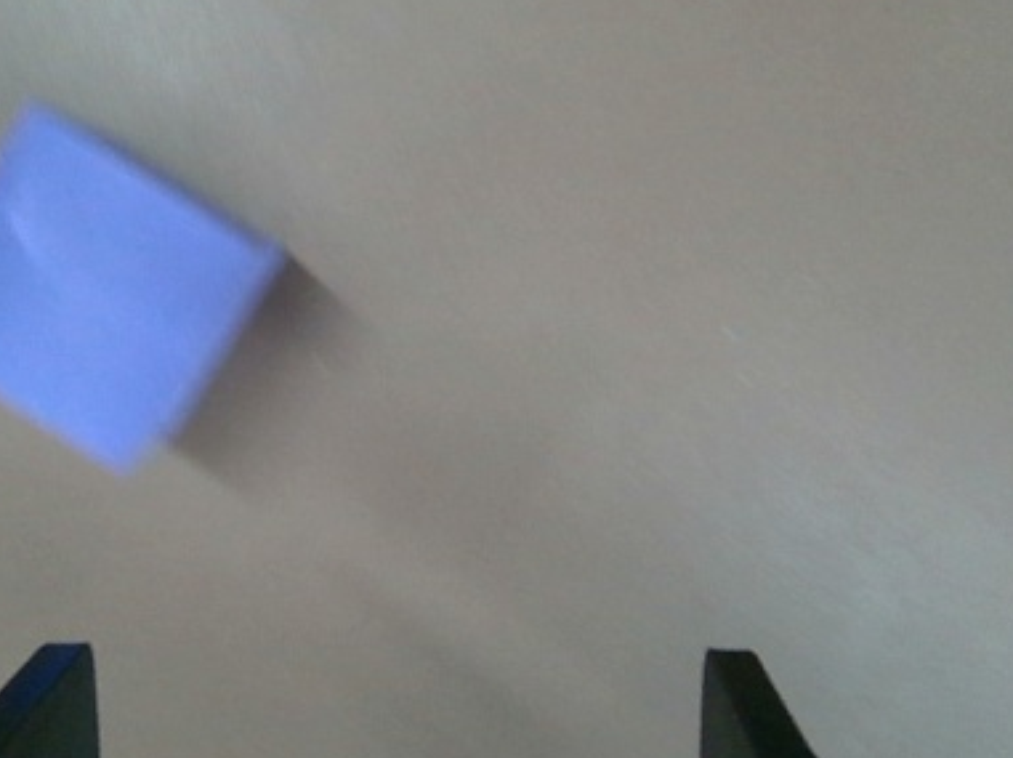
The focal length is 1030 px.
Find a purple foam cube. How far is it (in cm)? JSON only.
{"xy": [86, 291], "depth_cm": 22.8}
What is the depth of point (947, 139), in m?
0.301
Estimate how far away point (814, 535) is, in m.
0.307
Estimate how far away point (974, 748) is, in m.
0.316
